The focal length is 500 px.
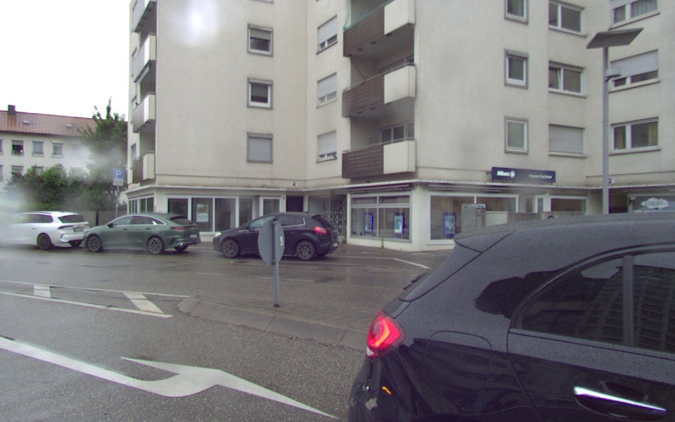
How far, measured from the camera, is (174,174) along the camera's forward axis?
2312cm

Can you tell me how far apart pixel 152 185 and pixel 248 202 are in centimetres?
759

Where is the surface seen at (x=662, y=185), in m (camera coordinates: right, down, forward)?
(13.10, -1.03, 21.72)

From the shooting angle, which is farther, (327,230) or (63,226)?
(63,226)

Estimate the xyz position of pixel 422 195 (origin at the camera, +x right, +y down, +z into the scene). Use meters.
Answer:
(3.17, -0.59, 19.18)

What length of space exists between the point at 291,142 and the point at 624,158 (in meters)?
15.3

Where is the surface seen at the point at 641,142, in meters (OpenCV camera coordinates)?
(15.04, -3.33, 26.51)

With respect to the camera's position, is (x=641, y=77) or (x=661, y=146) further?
(x=641, y=77)

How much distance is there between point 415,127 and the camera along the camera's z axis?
22160mm

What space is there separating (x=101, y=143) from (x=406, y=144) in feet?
88.0

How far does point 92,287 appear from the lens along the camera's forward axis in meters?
8.91

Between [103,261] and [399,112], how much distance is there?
44.9 feet

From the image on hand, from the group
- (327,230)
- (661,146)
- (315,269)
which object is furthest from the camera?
(661,146)

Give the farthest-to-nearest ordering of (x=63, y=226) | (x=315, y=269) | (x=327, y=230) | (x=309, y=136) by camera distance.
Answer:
(x=309, y=136) → (x=63, y=226) → (x=327, y=230) → (x=315, y=269)

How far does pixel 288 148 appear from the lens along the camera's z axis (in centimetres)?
2634

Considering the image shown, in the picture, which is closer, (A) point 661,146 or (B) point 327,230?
(B) point 327,230

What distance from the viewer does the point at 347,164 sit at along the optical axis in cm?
2303

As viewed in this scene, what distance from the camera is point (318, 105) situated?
2596cm

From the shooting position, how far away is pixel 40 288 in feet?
27.7

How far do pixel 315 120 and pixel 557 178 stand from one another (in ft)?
38.1

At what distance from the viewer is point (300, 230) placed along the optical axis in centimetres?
1539

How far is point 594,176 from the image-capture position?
79.3ft

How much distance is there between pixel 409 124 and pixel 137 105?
14.4 meters
